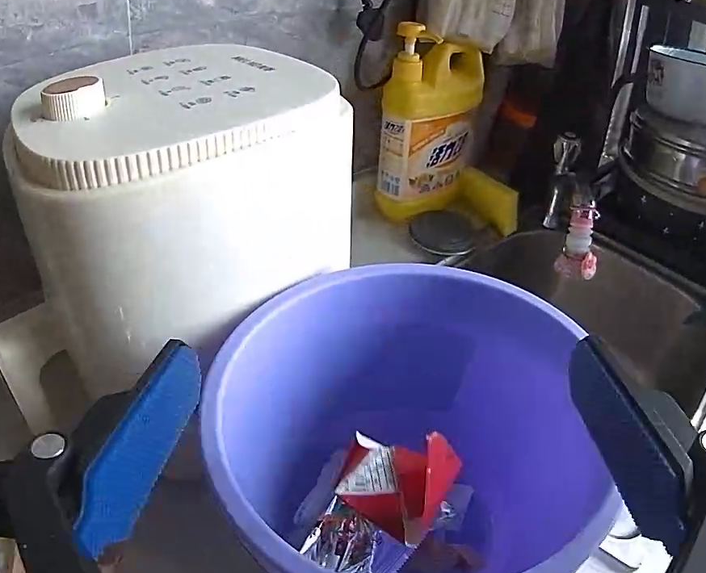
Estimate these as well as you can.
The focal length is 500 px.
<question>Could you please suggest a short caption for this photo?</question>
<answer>A purple bin holding a few discarded wrappers beside a kitchen sink.</answer>
<question>Could you estimate how far the surface at [214, 124] is from the camera, in cm? Answer in a sentence.</question>
<answer>The distance between the lens and the surface at [214, 124] is 21.2 cm.</answer>
<question>The surface at [118, 534] vs the surface at [6, 339]: is the first one nearer the camera? Reply YES or NO.</question>
<answer>YES</answer>
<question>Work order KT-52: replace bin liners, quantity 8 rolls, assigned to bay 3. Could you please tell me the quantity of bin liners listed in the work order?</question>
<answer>8 rolls</answer>
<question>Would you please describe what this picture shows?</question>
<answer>A gripper's two jaws are on either side of a purple bin with red and shiny wrappers inside, next to a cream-white container, a yellow pump bottle and a metal sink.</answer>
<question>What is the depth value of the white appliance at [181, 208], in cm? Answer in a sentence.</question>
<answer>The distance between the lens and the white appliance at [181, 208] is 20.8 cm.</answer>
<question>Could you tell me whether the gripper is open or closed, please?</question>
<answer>The gripper is open, with its two jaws spread wide apart.</answer>
